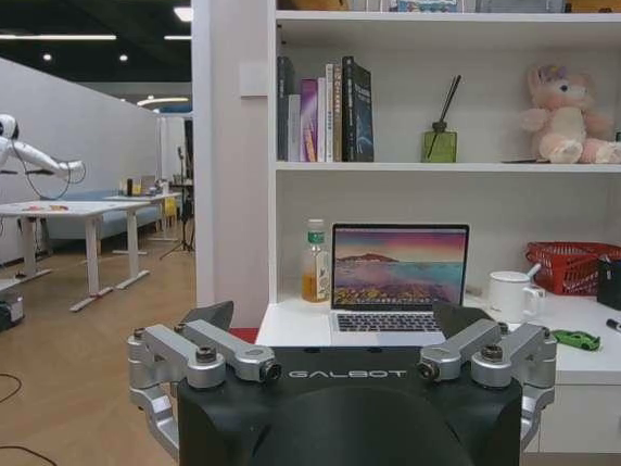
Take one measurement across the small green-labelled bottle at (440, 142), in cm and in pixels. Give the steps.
Real size: about 9.4 cm
Endpoints: (422, 142), (456, 142)
Size in pixels = 456 - 422 = 34 px
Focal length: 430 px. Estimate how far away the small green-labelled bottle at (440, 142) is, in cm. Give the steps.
Depth = focal length * real size / size in pixels = 430 * 9.4 / 34 = 118.9 cm
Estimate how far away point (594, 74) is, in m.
1.210
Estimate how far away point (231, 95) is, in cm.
123.9
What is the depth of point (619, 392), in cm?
71.9
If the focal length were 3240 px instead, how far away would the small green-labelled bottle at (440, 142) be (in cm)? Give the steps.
Depth = focal length * real size / size in pixels = 3240 * 9.4 / 34 = 895.8 cm
